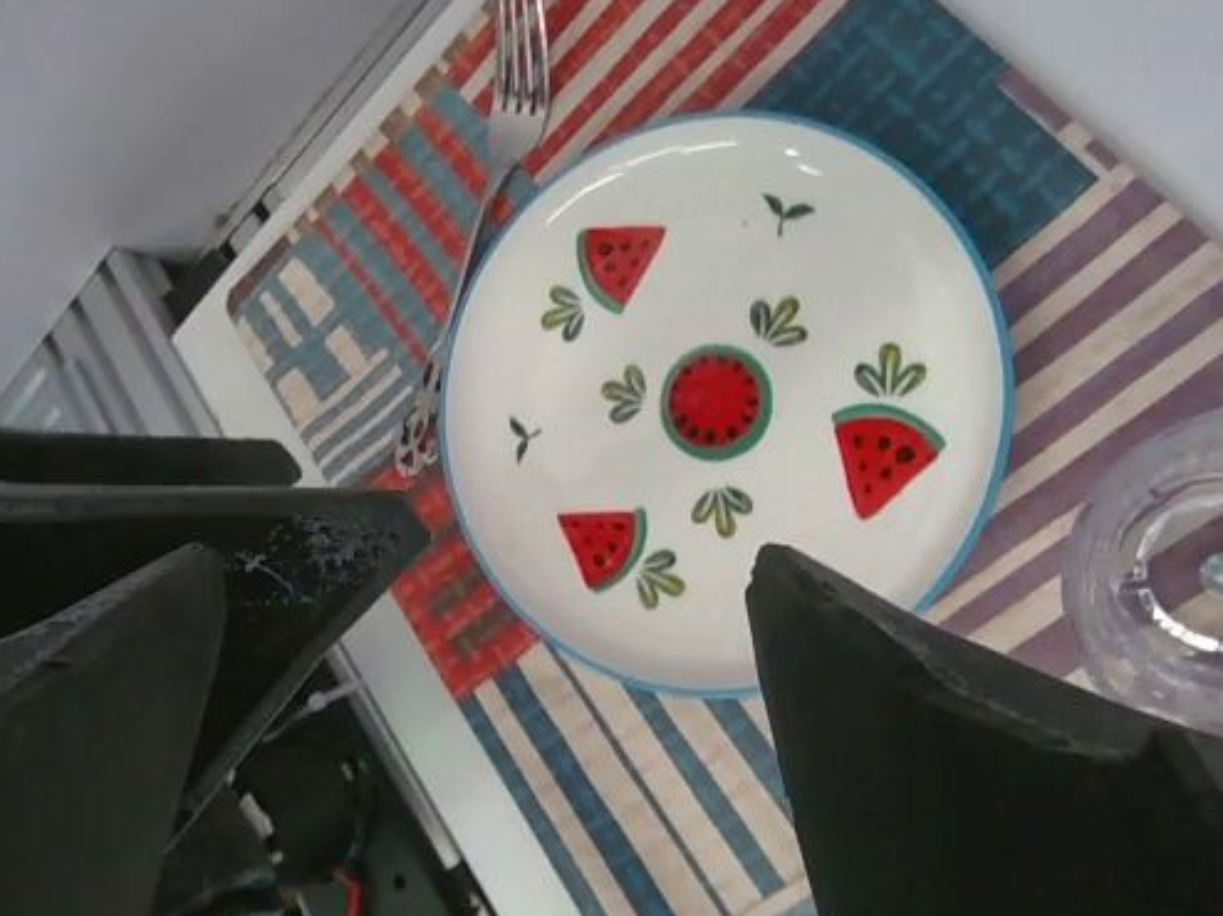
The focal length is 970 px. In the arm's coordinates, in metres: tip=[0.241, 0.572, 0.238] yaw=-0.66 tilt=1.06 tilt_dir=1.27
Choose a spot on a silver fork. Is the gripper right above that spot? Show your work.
Silver fork: pixel (521, 95)
Where the gripper would land: (805, 535)
Offset right in the picture ~ -0.111 m
Offset up in the picture ~ 0.181 m
Picture right, in the arm's axes = (cos(yaw), sin(yaw)) = (cos(-0.66), sin(-0.66)) = (0.790, -0.613)
Picture up, in the arm's axes = (-sin(yaw), cos(yaw)) = (0.613, 0.790)
Move = offset right * picture right + offset up * picture up = -0.111 * (0.790, -0.613) + 0.181 * (0.613, 0.790) = (0.023, 0.211) m
Goal = tip + move = (0.241, 0.572) + (0.023, 0.211) = (0.264, 0.783) m
Distance to move = sqrt(0.023**2 + 0.211**2) = 0.212 m
Lined up (within 0.02 m)? 0.212 >= 0.02, so no
